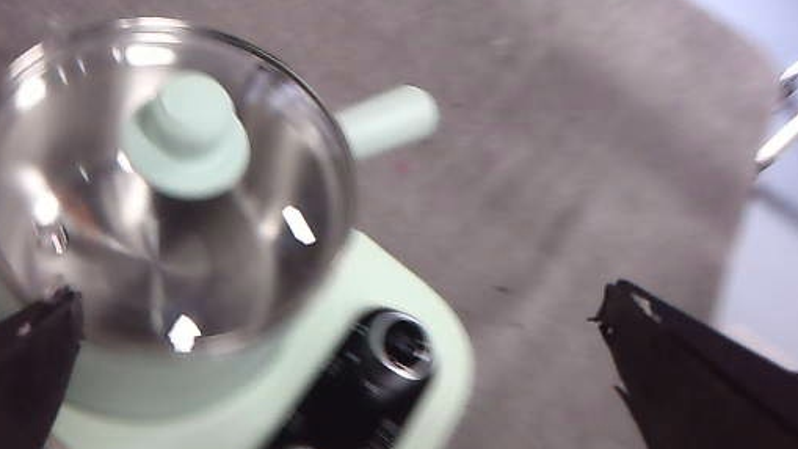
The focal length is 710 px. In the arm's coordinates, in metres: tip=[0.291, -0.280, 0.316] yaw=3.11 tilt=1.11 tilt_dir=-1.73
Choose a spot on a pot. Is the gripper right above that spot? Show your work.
Pot: pixel (99, 379)
Spot straight below the gripper: below the image
Error right in the image ~ -0.054 m
Error up in the image ~ 0.056 m
Image right, in the arm's axes = (cos(yaw), sin(yaw)) = (cos(3.11), sin(3.11)) = (-1.000, 0.032)
Image up, in the arm's axes = (-sin(yaw), cos(yaw)) = (-0.032, -1.000)
Move = error right * image right + error up * image up = -0.054 * (-1.000, 0.032) + 0.056 * (-0.032, -1.000) = (0.052, -0.058) m
Goal = tip + move = (0.291, -0.280) + (0.052, -0.058) = (0.343, -0.338) m
Length of the move = sqrt(0.052**2 + (-0.058)**2) = 0.078 m
Lined up (within 0.02 m)? 0.078 >= 0.02, so no
